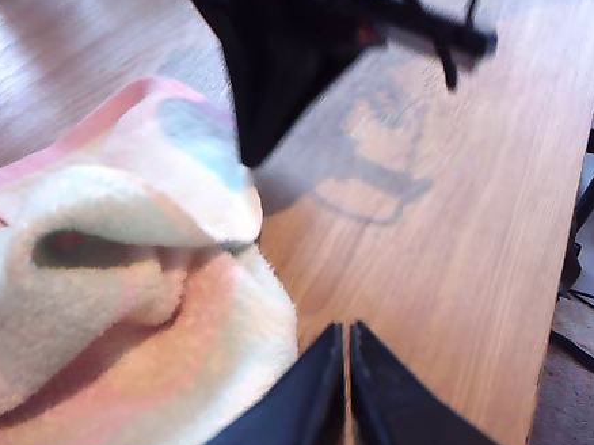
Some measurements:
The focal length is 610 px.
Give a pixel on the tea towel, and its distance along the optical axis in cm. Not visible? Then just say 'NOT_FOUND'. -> (87, 310), 21.3cm
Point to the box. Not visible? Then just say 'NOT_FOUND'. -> NOT_FOUND
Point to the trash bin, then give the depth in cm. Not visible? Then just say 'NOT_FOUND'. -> NOT_FOUND
